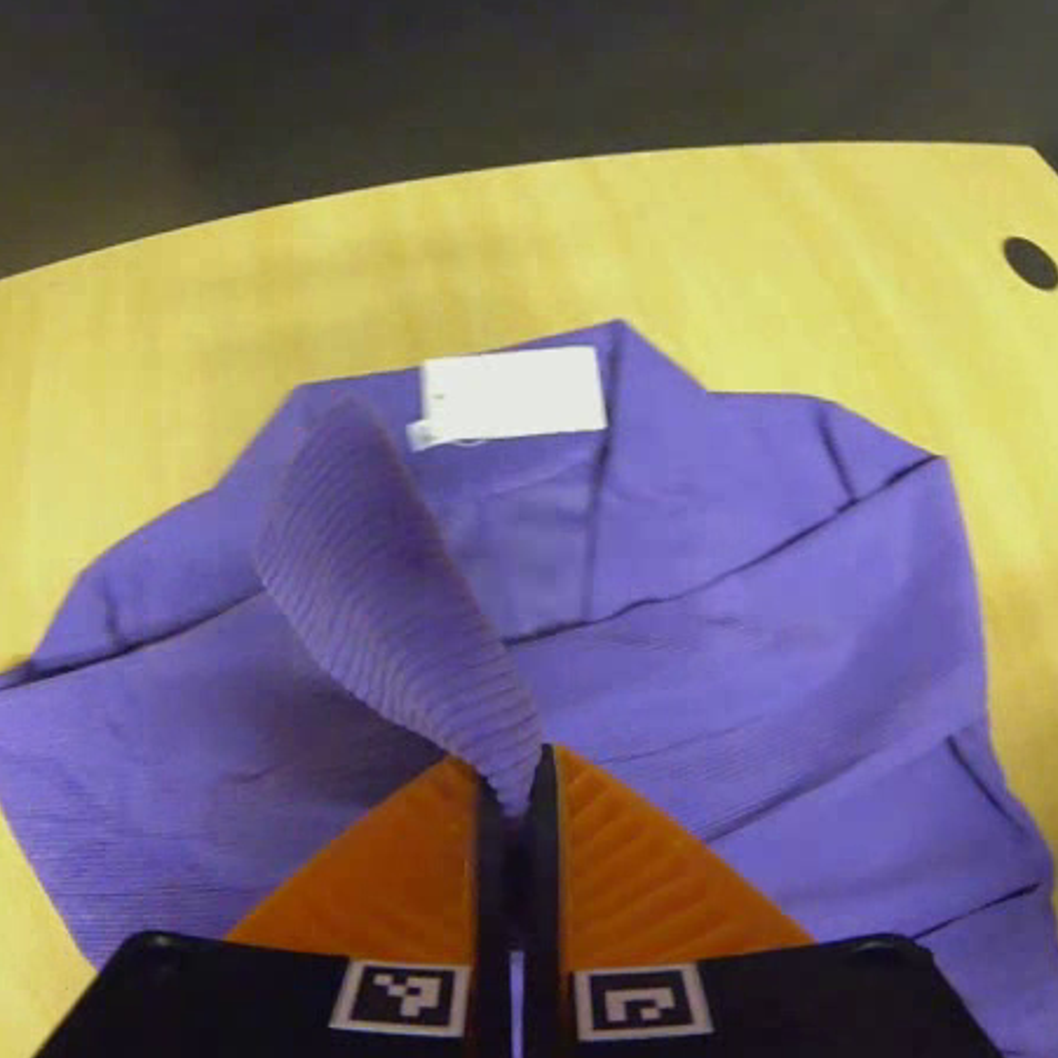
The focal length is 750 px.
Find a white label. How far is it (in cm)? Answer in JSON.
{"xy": [503, 395], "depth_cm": 39.5}
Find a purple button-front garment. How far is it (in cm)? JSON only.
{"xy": [711, 554], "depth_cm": 35.7}
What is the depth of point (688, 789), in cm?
30.8
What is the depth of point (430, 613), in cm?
15.0
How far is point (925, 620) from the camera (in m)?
0.337
